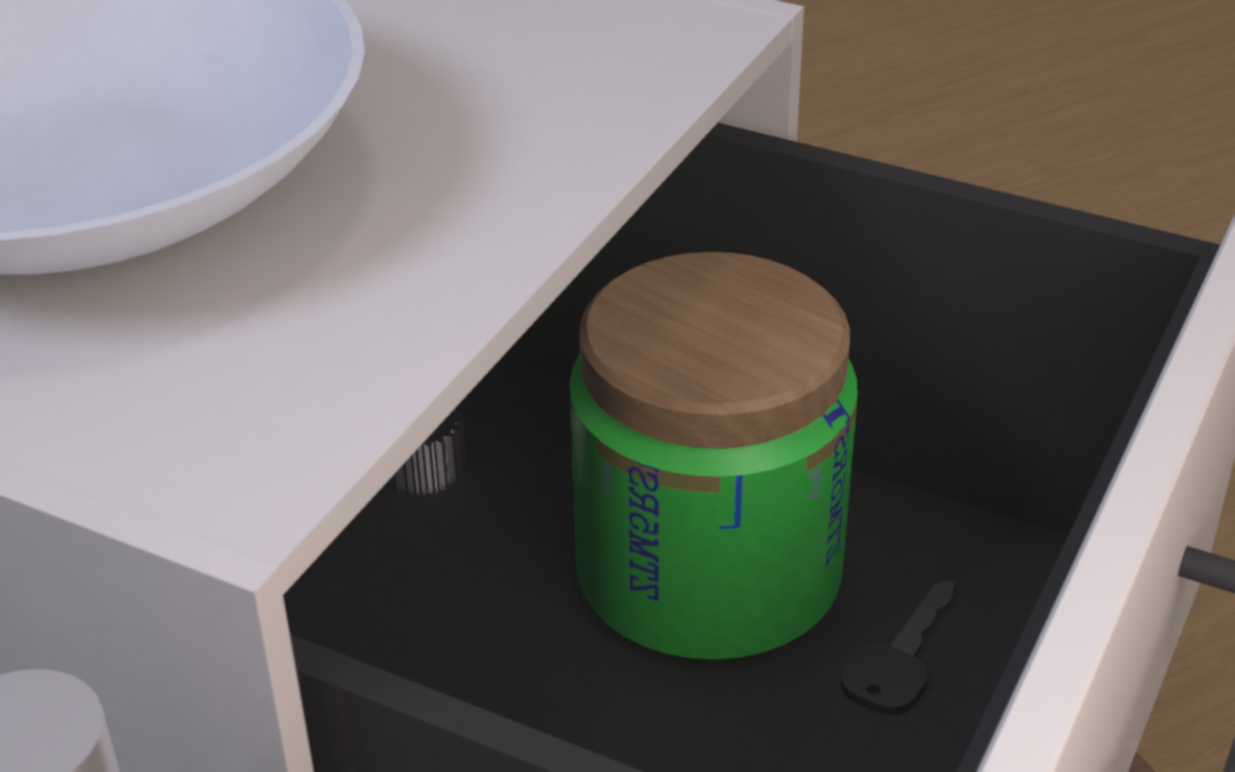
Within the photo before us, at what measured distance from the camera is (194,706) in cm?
38.5

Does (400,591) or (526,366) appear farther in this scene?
(526,366)

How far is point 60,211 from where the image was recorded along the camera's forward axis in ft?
1.47

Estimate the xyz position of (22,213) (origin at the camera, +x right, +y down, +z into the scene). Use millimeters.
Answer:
(-143, -41, 448)

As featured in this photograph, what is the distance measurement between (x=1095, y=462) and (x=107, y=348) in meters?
0.29

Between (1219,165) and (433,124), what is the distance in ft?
6.21

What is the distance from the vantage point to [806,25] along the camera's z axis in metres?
2.50

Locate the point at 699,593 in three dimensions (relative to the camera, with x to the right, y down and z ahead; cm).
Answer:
(2.2, 5.7, 51.1)

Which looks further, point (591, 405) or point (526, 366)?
point (526, 366)

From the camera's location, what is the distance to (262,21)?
490 millimetres

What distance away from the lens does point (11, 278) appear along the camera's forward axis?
43.4cm

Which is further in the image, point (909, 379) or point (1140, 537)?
point (909, 379)

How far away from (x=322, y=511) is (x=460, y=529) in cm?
21.1

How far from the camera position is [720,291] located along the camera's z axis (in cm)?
51.4

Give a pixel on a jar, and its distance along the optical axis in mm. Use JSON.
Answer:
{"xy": [712, 454], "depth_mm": 485}

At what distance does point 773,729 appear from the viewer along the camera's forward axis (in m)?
0.51

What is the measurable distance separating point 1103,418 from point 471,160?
0.20m

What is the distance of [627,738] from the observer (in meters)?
0.51
